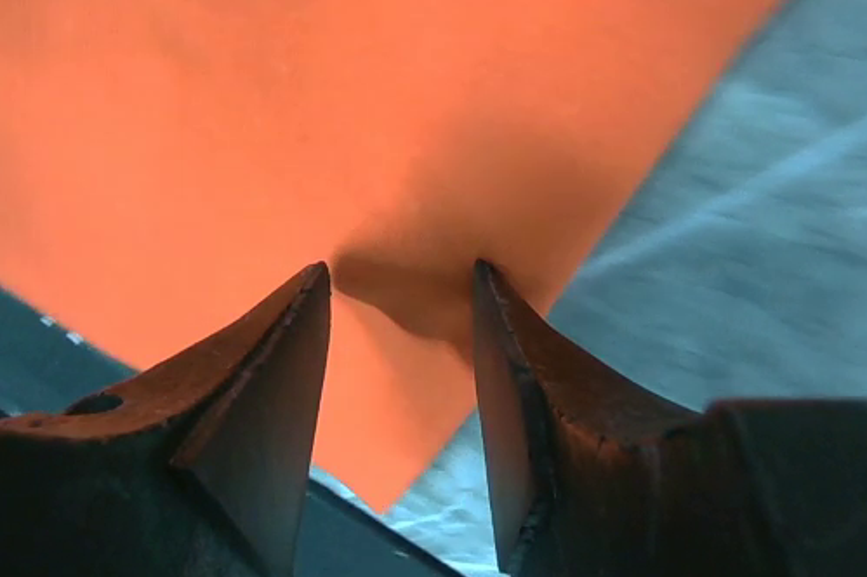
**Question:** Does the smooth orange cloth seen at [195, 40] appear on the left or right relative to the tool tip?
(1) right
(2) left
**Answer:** 2

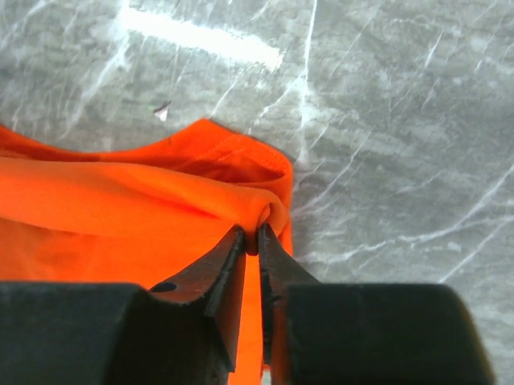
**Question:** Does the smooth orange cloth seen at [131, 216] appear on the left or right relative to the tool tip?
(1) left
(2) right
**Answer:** 1

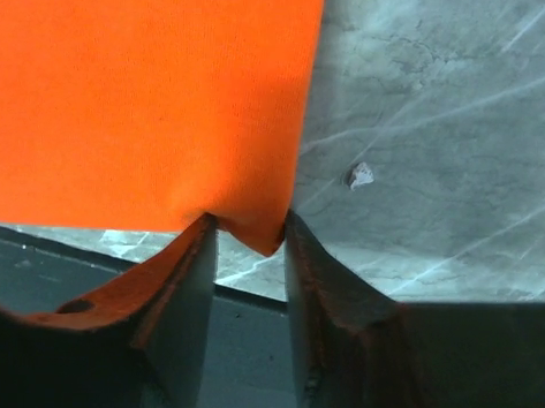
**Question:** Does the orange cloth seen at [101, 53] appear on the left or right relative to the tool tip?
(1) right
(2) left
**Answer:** 2

